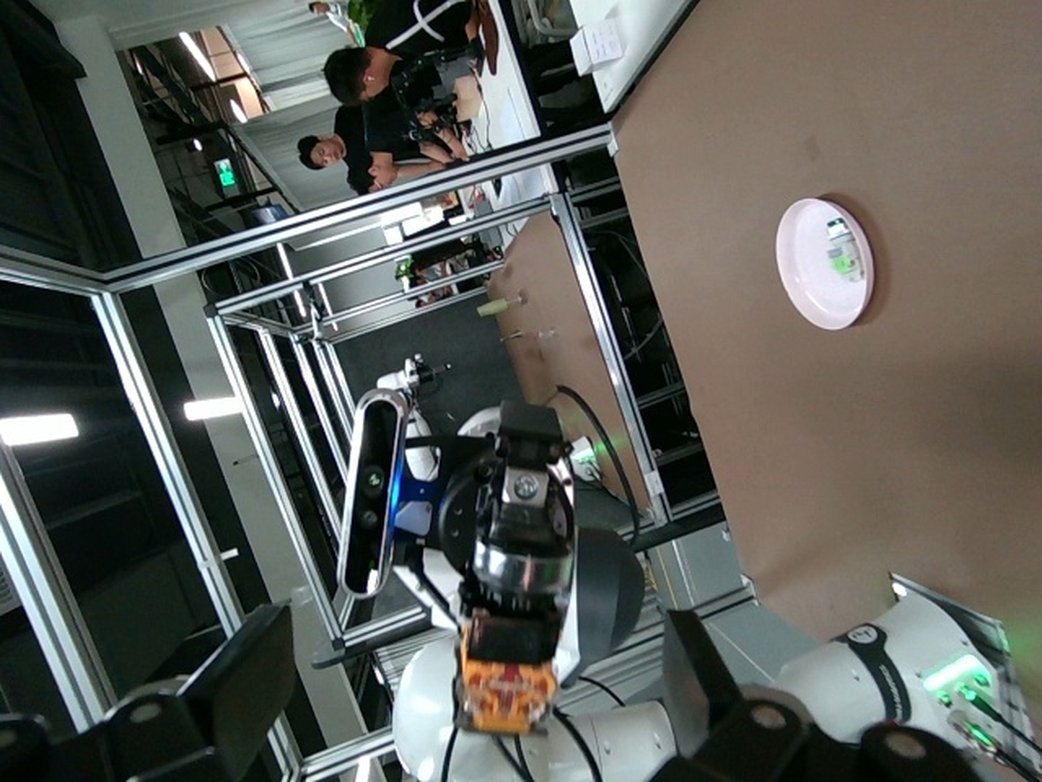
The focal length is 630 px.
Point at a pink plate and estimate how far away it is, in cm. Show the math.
Position in the image: (811, 267)
Endpoints: (824, 201), (824, 328)
Apparent size = 328 - 201 = 127 px
True size ≈ 18.0 cm
Depth = focal length · true size / apparent size = 630 · 18.0 / 127 = 89.3 cm
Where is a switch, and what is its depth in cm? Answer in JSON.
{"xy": [507, 673], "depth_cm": 33.0}
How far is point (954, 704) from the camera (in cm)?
82.2
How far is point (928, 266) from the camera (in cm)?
70.9
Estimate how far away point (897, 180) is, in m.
0.712
